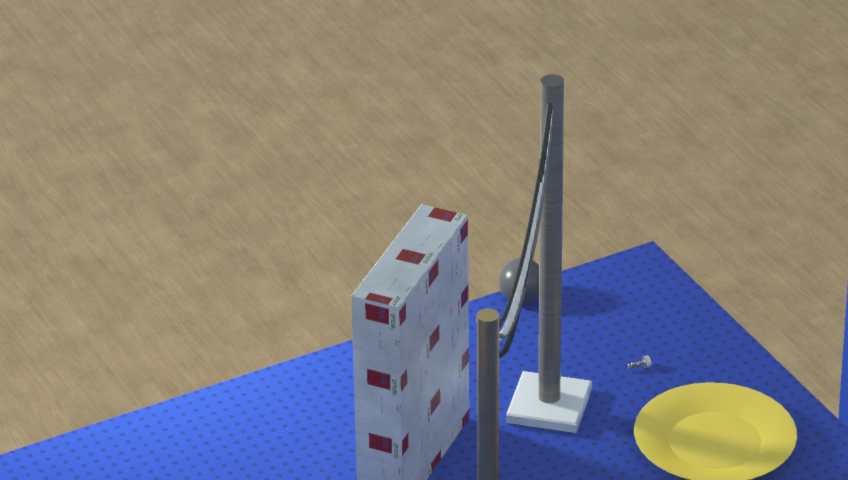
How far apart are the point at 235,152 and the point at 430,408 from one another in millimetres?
2312

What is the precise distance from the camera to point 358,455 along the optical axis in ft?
12.87

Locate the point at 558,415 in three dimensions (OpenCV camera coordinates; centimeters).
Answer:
(15.5, 20.2, 406.3)

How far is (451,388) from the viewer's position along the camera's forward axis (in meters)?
4.00

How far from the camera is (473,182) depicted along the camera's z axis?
20.090 feet

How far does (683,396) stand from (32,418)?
1.76 meters

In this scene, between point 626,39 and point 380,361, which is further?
point 626,39

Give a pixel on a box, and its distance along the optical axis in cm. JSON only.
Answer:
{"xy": [412, 349], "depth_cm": 385.0}

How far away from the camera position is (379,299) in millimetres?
3791

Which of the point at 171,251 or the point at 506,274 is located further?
the point at 171,251

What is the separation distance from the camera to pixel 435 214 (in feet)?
12.87

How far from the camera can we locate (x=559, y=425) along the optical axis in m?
4.06

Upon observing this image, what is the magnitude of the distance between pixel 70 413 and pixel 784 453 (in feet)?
6.14

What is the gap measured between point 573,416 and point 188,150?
2264 mm

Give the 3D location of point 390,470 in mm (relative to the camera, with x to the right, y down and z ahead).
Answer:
(-37, 256, 3915)

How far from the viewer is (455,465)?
401.4cm

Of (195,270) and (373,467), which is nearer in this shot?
(373,467)

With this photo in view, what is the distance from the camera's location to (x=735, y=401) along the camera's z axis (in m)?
4.09
